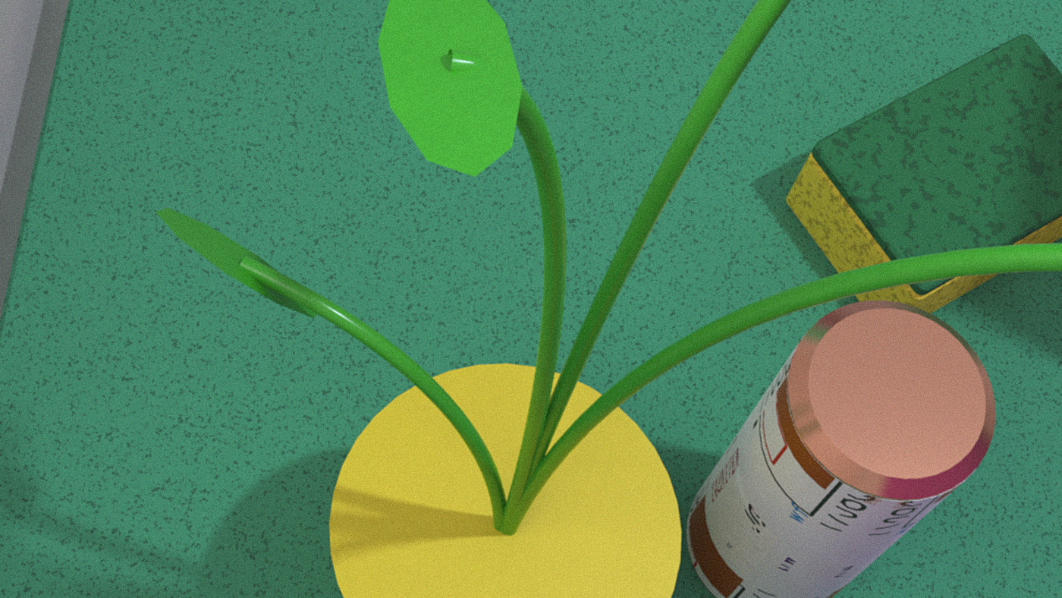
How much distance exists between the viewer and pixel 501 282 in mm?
554

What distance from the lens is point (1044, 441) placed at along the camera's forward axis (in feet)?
1.815

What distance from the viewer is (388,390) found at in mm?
534

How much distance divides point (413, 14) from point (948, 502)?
0.357m

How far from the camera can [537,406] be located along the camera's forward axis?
1.133ft

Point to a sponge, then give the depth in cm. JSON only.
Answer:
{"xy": [942, 172], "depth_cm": 54.5}

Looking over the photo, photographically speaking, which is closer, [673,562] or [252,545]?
[673,562]

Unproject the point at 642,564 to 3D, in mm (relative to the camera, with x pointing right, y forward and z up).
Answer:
(29, 433, -70)

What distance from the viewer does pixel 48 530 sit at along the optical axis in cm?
50.2

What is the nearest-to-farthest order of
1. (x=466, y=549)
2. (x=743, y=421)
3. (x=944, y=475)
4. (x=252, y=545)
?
(x=944, y=475) → (x=466, y=549) → (x=252, y=545) → (x=743, y=421)

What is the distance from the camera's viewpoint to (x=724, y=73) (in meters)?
0.248

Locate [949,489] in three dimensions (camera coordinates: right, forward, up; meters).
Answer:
(0.102, 0.401, -0.046)

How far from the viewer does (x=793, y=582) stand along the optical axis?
471mm

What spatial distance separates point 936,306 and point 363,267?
0.194 metres

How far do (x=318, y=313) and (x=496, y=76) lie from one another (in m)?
0.143

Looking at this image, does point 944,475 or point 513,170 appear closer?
point 944,475

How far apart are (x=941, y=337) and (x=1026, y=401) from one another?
0.161 meters

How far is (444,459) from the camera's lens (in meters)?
0.438
